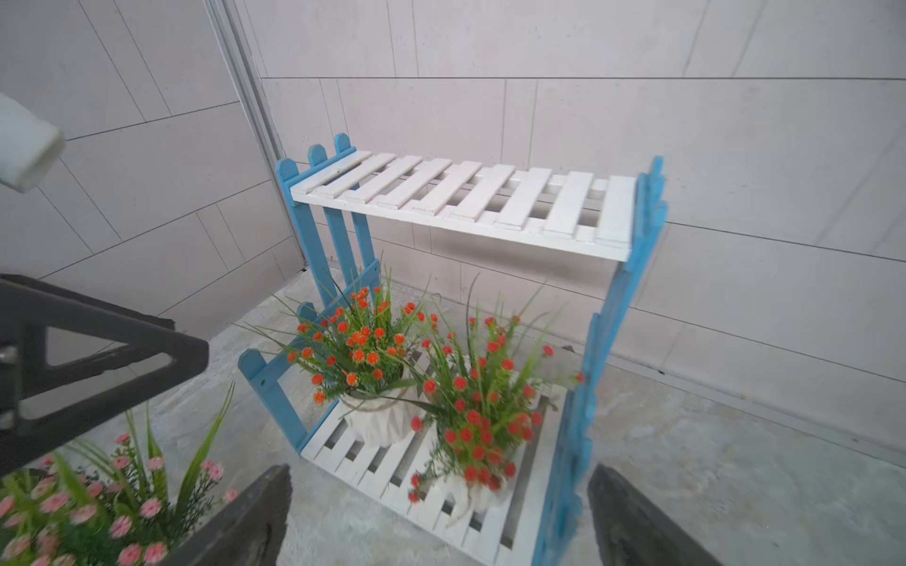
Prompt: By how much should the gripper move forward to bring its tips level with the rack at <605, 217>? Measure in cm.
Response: approximately 14.1 cm

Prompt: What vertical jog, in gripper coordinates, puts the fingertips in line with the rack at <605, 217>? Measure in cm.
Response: up: 4.1 cm

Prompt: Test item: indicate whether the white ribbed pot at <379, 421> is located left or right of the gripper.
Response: left

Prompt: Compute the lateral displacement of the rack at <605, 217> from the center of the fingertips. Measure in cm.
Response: right: 10.4 cm

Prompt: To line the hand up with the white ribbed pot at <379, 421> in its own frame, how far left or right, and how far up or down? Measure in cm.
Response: left: 7.0 cm, down: 18.6 cm

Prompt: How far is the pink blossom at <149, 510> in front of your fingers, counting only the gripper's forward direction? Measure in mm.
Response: approximately 74 mm

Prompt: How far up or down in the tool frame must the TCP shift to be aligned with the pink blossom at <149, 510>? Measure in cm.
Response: down: 13.7 cm

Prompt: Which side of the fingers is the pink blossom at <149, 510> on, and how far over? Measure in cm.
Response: left: 20.7 cm

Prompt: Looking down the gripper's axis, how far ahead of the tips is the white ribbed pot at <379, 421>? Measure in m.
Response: approximately 0.198 m

